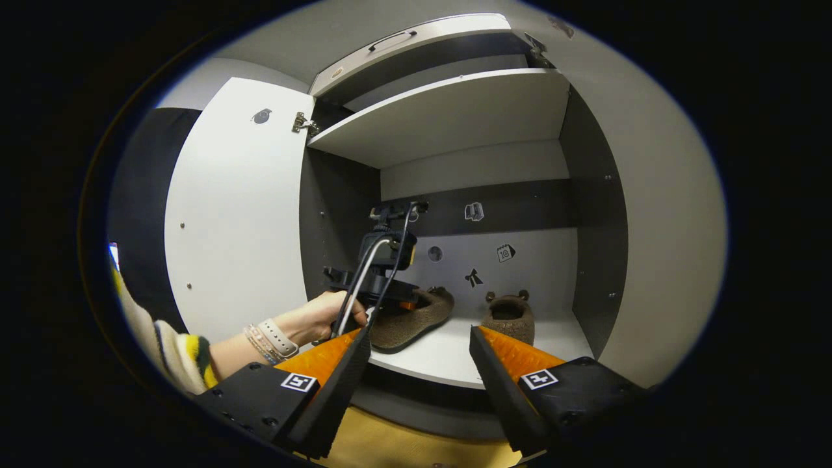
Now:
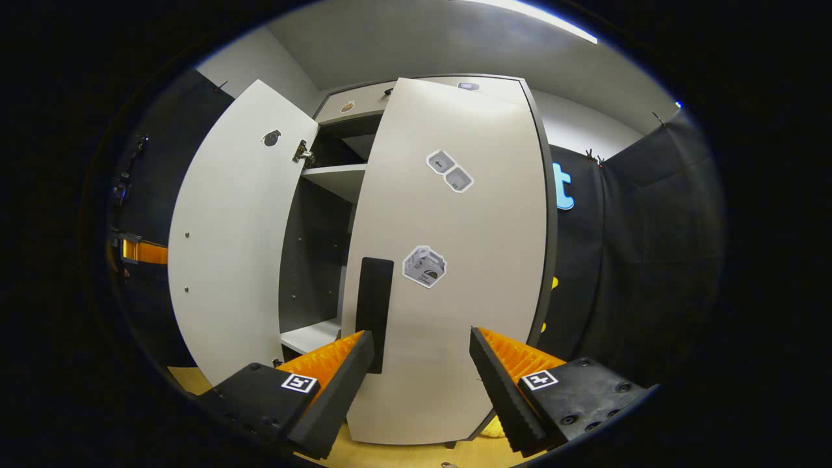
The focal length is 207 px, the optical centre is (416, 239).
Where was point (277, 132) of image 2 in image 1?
[267, 110]
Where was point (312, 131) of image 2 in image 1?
[309, 104]
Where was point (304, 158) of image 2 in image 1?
[306, 128]
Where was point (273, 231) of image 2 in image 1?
[285, 207]
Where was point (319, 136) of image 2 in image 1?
[318, 107]
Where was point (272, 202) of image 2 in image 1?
[276, 176]
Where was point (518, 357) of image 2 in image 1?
on the gripper
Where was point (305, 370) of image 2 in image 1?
on the gripper
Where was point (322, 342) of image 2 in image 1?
hidden
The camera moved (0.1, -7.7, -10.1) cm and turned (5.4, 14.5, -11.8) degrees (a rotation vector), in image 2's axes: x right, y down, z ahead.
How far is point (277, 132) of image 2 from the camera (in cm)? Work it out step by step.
Same point in image 1: (267, 110)
Lens distortion: too large to triangulate
Depth ≈ 30.7 cm
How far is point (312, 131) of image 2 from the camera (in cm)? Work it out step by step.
Same point in image 1: (309, 104)
Lens distortion: too large to triangulate
Depth ≈ 40.8 cm
